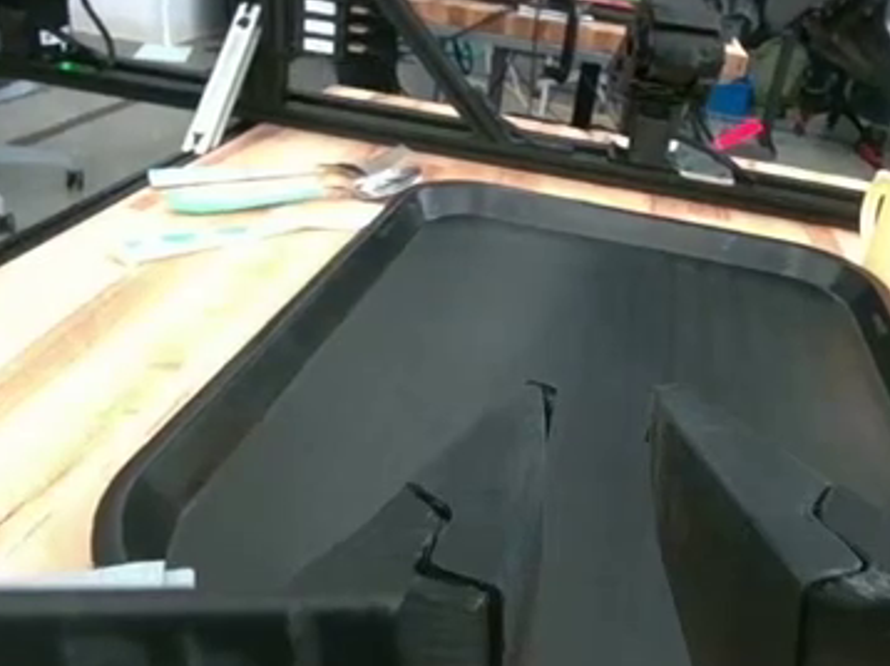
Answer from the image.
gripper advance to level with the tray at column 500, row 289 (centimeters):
40
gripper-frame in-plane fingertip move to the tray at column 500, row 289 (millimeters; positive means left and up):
[37, -128]
